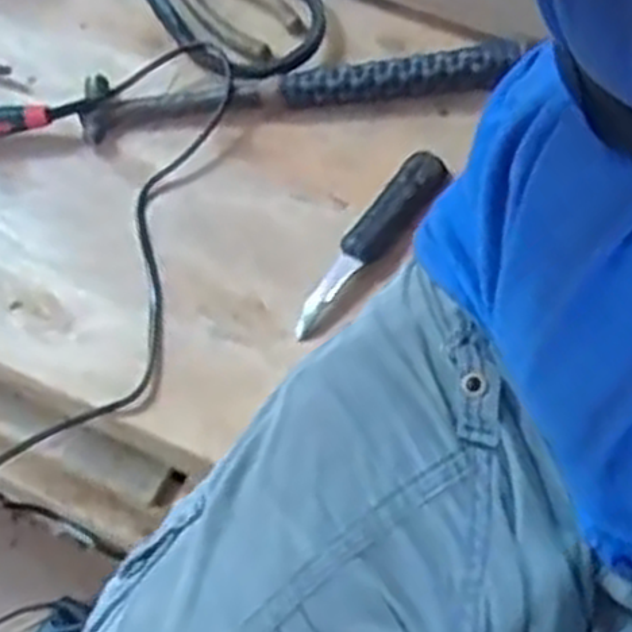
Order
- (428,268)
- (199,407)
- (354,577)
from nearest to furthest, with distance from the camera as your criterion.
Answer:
1. (354,577)
2. (428,268)
3. (199,407)

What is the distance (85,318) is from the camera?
0.68 meters

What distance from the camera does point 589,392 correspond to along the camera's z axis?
1.229 ft

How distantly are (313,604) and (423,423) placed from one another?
8.6 cm

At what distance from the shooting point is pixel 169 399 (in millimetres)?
650

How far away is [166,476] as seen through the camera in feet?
2.31

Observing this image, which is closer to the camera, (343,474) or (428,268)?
(343,474)

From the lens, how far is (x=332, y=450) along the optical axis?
1.529 ft

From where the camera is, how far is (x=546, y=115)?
1.257 ft

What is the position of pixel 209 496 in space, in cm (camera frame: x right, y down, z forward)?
(-4.6, 7.8, 48.0)

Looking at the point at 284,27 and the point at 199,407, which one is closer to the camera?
the point at 199,407

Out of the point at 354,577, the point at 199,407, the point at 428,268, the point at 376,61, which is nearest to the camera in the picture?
the point at 354,577

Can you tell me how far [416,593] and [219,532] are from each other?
8.7 centimetres

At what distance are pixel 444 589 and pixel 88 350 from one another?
30.0 centimetres

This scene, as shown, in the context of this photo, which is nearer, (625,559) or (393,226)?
(625,559)

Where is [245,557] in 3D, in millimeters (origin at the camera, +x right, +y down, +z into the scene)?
(-29, 98, 452)

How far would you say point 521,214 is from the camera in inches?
15.60

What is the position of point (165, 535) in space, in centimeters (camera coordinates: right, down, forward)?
(-6.5, 9.5, 48.2)

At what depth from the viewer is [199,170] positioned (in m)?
0.72

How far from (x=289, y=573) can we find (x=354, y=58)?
0.41 meters

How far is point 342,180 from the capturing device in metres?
0.70

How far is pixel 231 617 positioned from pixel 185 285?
11.19 inches

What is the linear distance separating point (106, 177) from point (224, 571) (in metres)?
0.35
